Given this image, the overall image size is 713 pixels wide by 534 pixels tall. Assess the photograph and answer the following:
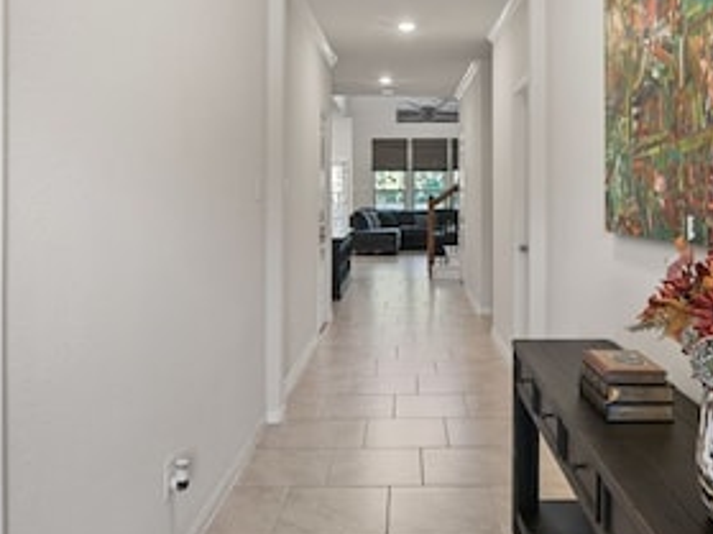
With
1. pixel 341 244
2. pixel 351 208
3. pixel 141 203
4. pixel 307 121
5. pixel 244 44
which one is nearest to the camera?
pixel 141 203

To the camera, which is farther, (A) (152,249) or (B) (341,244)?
(B) (341,244)

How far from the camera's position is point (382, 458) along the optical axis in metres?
3.48

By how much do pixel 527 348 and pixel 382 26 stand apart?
4.20 meters

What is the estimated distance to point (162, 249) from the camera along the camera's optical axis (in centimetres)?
230

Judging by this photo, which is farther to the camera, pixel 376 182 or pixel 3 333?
pixel 376 182

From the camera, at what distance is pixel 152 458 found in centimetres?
229

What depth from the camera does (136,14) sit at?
198 cm

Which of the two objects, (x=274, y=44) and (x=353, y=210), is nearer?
(x=274, y=44)

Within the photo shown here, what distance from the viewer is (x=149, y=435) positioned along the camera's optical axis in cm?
226

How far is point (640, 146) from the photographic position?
2027 mm

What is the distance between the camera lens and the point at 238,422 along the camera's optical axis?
339cm

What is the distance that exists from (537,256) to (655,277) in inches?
66.7

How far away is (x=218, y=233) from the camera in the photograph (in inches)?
116

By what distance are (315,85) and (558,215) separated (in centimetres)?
329

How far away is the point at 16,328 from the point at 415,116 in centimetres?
1339

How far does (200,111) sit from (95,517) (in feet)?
4.61

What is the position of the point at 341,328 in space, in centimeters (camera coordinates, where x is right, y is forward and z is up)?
(-11, 658, -52)

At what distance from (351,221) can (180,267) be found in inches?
430

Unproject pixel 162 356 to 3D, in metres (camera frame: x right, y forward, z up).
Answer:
(-0.61, 2.34, -0.27)

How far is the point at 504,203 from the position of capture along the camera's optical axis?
5.82m

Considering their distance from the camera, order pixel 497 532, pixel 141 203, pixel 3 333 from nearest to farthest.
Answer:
pixel 3 333 < pixel 141 203 < pixel 497 532

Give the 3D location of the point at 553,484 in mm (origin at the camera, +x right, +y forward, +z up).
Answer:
(927, 3294, -981)
